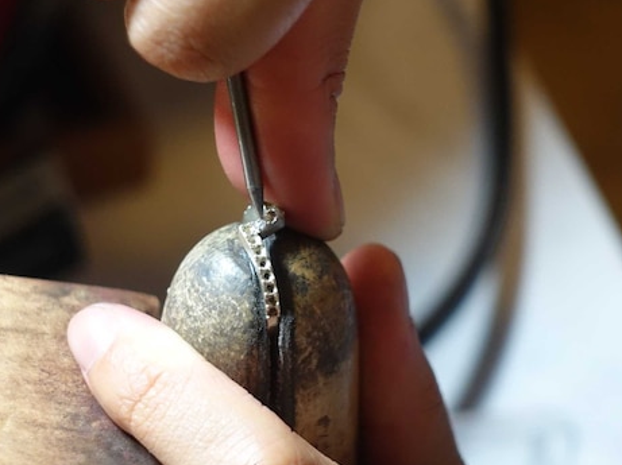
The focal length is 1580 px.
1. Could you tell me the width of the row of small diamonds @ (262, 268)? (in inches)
0.1 in
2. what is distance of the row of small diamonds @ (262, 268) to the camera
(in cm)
23.5 cm
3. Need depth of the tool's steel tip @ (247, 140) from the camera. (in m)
0.234 m
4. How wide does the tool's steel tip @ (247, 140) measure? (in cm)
0.3 cm
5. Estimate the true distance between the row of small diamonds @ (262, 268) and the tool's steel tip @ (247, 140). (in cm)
1.9 cm
